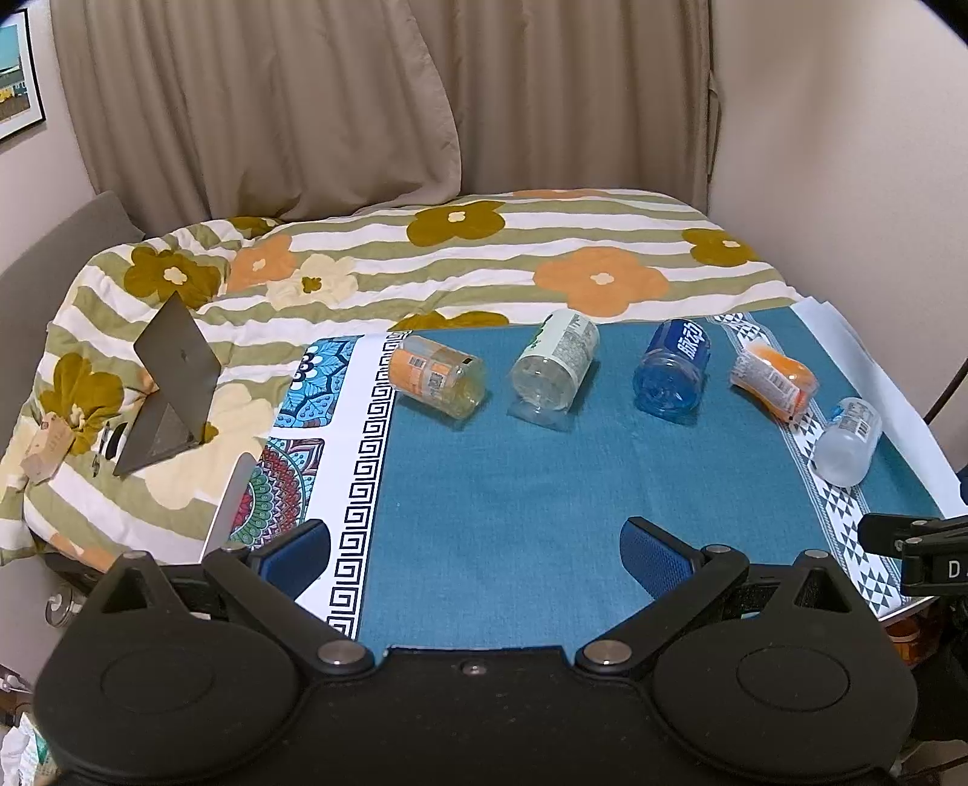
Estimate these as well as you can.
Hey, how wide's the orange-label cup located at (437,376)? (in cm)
5.8 centimetres
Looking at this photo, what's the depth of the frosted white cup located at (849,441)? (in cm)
29.6 centimetres
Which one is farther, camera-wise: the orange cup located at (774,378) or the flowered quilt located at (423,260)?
the flowered quilt
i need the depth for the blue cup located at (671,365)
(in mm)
369 millimetres
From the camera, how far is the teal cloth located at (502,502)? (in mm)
365 millimetres
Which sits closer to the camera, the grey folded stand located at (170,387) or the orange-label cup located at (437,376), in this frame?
the orange-label cup
